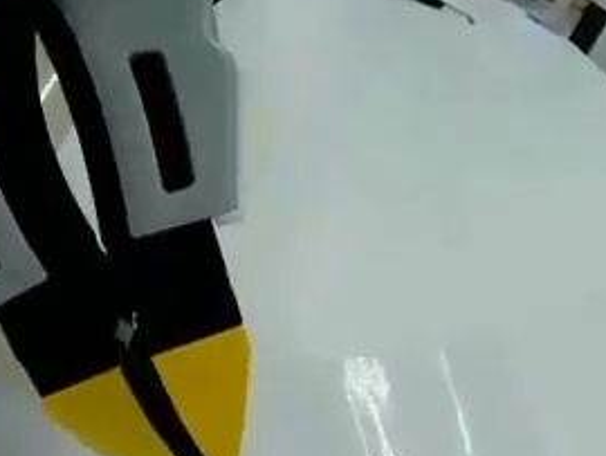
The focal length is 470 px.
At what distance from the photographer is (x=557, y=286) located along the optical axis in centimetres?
35.5

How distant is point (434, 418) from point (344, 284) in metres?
0.098

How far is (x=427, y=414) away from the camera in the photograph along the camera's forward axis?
0.239 m

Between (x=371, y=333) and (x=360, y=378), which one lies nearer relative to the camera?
(x=360, y=378)

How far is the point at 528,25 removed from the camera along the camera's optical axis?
125.5 cm

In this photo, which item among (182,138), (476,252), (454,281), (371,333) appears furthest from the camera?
(476,252)

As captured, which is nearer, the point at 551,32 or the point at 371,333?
the point at 371,333

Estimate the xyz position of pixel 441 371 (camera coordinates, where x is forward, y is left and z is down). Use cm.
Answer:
(26.2, -8.2, 8.3)

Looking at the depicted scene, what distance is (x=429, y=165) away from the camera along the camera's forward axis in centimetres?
42.3

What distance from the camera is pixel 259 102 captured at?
42.5cm

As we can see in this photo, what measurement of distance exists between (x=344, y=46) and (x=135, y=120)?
559 mm

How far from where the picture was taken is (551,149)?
560 millimetres

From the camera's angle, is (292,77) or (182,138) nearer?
(182,138)

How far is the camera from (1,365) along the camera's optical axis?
0.196 m

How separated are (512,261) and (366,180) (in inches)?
5.30

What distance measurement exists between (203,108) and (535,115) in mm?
674

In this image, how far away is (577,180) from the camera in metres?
0.521

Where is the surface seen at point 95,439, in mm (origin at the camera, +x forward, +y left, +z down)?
(95, 49, 47)

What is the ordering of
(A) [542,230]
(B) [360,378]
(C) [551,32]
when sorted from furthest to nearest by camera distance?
1. (C) [551,32]
2. (A) [542,230]
3. (B) [360,378]

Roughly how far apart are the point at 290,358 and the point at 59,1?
0.684 feet

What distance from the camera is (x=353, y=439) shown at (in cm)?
21.8

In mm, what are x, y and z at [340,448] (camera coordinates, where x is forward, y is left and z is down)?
(213, -19, 106)

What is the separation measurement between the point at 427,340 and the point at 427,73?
439 millimetres
